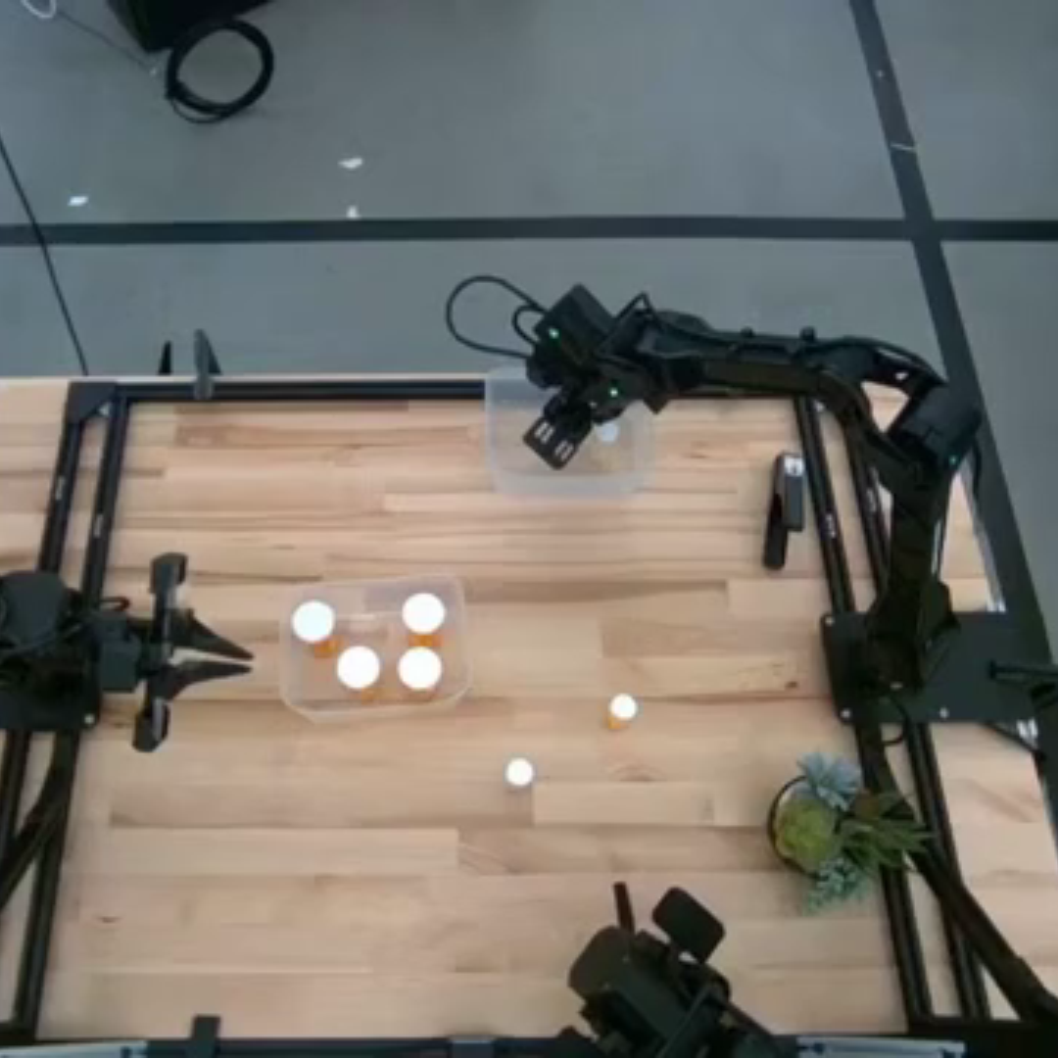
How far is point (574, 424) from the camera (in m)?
1.060
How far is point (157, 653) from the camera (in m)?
0.865
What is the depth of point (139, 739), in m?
0.854
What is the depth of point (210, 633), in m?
0.892
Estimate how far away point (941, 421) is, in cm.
72.6
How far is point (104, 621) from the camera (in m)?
0.805
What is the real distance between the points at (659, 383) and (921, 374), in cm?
22.5
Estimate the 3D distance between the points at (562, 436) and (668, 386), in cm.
17.7
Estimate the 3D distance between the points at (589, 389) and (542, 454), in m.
0.090
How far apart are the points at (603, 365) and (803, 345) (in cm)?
19.3
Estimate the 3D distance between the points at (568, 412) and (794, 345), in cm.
31.6
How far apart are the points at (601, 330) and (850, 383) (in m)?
0.264
